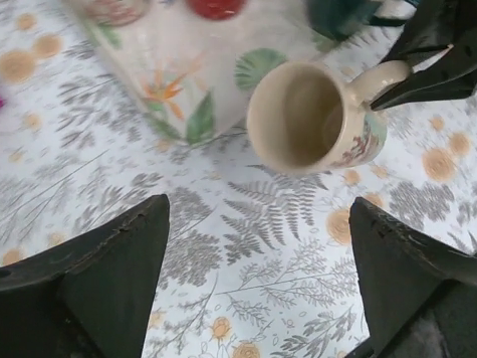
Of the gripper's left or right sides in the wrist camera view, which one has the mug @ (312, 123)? Right
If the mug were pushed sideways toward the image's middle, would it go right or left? Left
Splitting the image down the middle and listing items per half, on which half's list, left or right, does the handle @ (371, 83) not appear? Left
